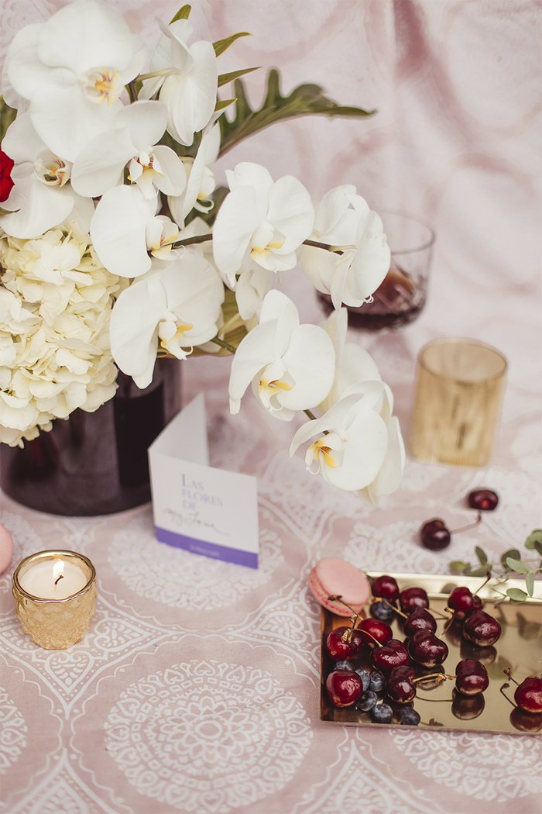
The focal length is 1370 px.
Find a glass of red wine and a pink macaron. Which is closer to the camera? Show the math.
Glass of red wine: pixel (399, 276), depth ≈ 111.7 cm
Pink macaron: pixel (339, 585), depth ≈ 93.8 cm
Comparison: 93.8 < 111.7
Closer to the camera: pink macaron
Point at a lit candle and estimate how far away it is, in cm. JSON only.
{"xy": [55, 598], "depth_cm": 89.3}
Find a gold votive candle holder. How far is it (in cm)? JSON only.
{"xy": [457, 402], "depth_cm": 110.2}
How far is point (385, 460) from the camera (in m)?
0.855
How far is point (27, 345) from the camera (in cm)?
84.8
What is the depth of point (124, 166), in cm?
81.3
